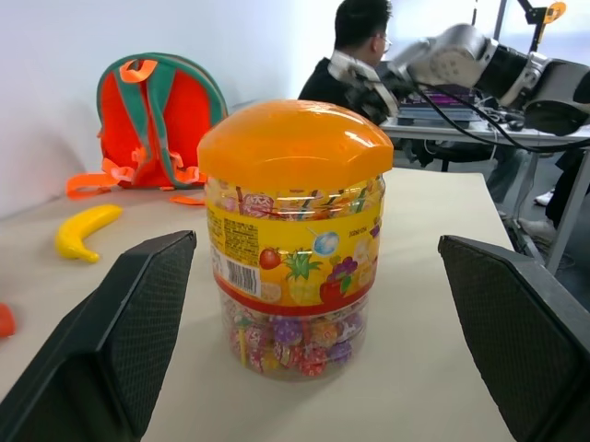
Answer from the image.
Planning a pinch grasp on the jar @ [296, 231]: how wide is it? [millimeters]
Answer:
116 mm
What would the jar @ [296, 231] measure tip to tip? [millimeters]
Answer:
189 mm
